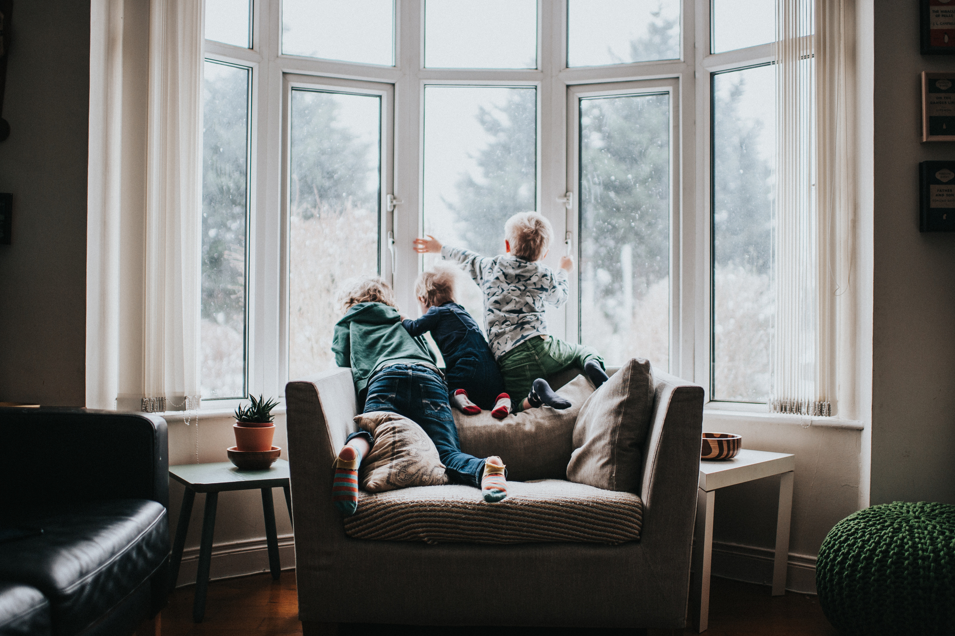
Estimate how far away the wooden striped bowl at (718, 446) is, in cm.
215.6
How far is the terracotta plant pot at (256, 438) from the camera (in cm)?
219.7
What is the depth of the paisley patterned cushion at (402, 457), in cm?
180.7
